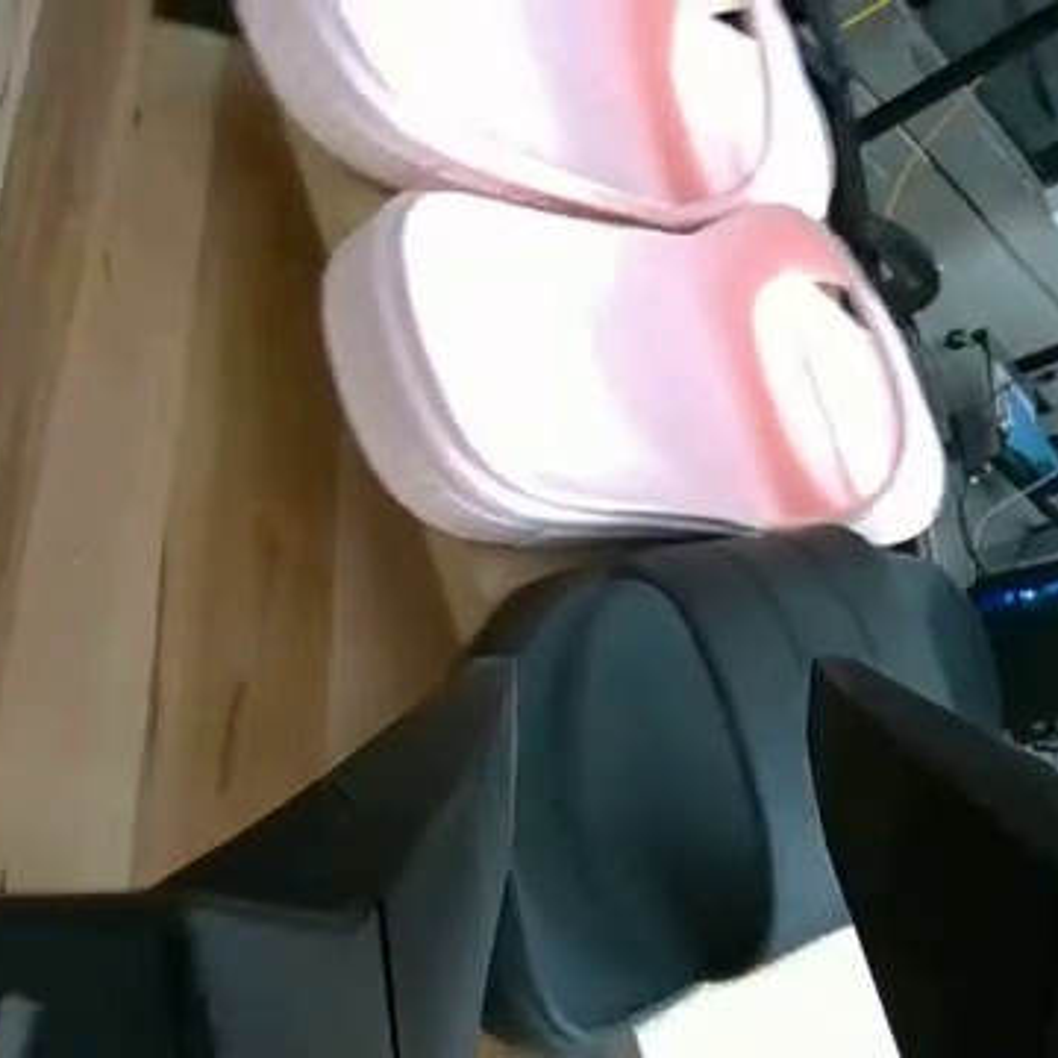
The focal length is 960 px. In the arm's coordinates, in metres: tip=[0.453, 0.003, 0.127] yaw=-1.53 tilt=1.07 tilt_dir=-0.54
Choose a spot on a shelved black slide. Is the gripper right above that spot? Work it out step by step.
Shelved black slide: pixel (656, 750)
Going straight down, the gripper lands at: (168, 824)
Error right in the picture ≈ 0.063 m
Error up in the picture ≈ 0.013 m
Picture right, in the arm's axes = (cos(yaw), sin(yaw)) = (cos(-1.53), sin(-1.53)) = (0.041, -0.999)
Picture up, in the arm's axes = (-sin(yaw), cos(yaw)) = (0.999, 0.041)
Move = error right · picture right + error up · picture up = 0.063 · (0.041, -0.999) + 0.013 · (0.999, 0.041) = (0.016, -0.062) m
New position = tip + move = (0.453, 0.003) + (0.016, -0.062) = (0.469, -0.059) m
Distance to move = √(0.016² + (-0.062)²) = 0.064 m
Lined up (within 0.02 m)? 0.064 ≥ 0.02, so no
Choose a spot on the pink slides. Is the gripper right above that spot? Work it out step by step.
Pink slides: pixel (627, 386)
Going straight down, the gripper lands at: (168, 824)
Error right in the picture ≈ 0.065 m
Error up in the picture ≈ 0.107 m
Picture right, in the arm's axes = (cos(yaw), sin(yaw)) = (cos(-1.53), sin(-1.53)) = (0.041, -0.999)
Picture up, in the arm's axes = (-sin(yaw), cos(yaw)) = (0.999, 0.041)
Move = error right · picture right + error up · picture up = 0.065 · (0.041, -0.999) + 0.107 · (0.999, 0.041) = (0.110, -0.061) m
New position = tip + move = (0.453, 0.003) + (0.110, -0.061) = (0.563, -0.058) m
Distance to move = √(0.110² + (-0.061)²) = 0.126 m
Lined up (within 0.02 m)? 0.126 ≥ 0.02, so no
